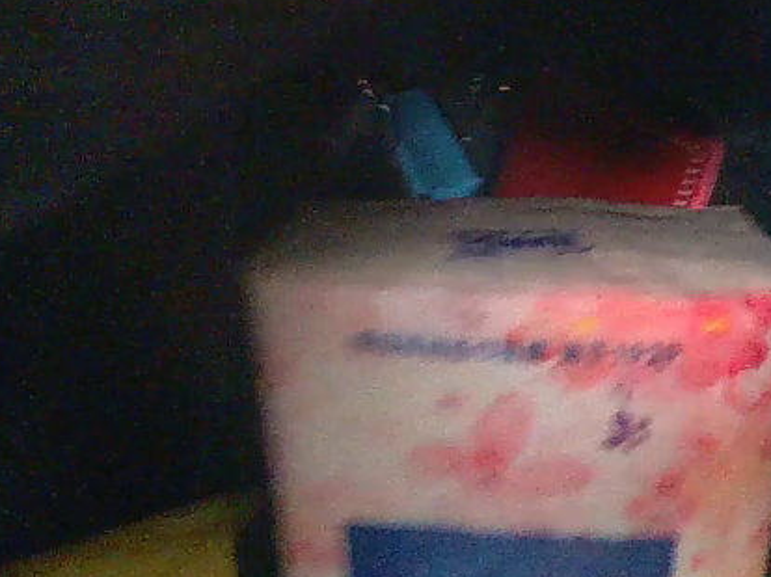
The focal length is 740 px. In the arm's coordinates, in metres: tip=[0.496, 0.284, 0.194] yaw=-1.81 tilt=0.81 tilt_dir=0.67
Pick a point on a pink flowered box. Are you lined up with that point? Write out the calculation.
Pink flowered box: at (529, 391)
Spot straight below the gripper: (507, 521)
Offset right in the image ≈ 0.019 m
Offset up in the image ≈ 0.022 m
Image right, in the arm's axes = (cos(yaw), sin(yaw)) = (cos(-1.81), sin(-1.81)) = (-0.237, -0.972)
Image up, in the arm's axes = (-sin(yaw), cos(yaw)) = (0.972, -0.237)
Move = offset right * image right + offset up * image up = 0.019 * (-0.237, -0.972) + 0.022 * (0.972, -0.237) = (0.017, -0.024) m
New position = tip + move = (0.496, 0.284) + (0.017, -0.024) = (0.513, 0.260) m
Distance to move = sqrt(0.017^2 + (-0.024)^2) = 0.029 m
Lined up (within 0.02 m)? 0.029 >= 0.02, so no
